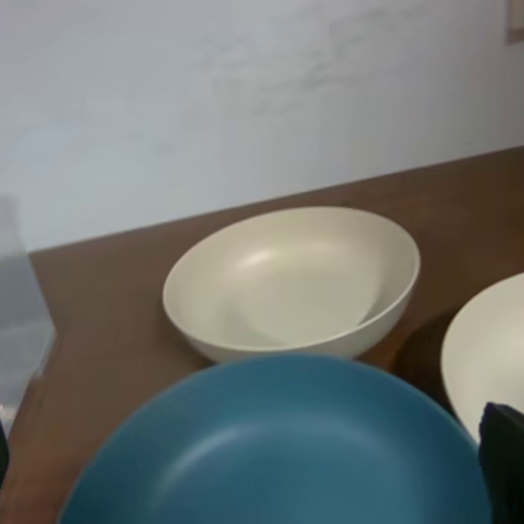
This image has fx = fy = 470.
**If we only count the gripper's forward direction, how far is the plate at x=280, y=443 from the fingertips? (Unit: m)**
0.138 meters

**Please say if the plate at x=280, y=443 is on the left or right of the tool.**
right

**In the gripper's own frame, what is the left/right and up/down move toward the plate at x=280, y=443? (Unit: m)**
0.028 meters right, 0.144 meters down

